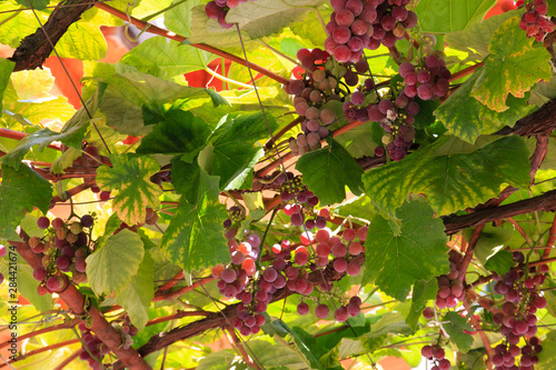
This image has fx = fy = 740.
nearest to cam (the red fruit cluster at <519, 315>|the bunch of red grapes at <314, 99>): bunch of red grapes
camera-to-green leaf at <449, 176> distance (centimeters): 76.5
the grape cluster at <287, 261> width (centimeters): 19.3
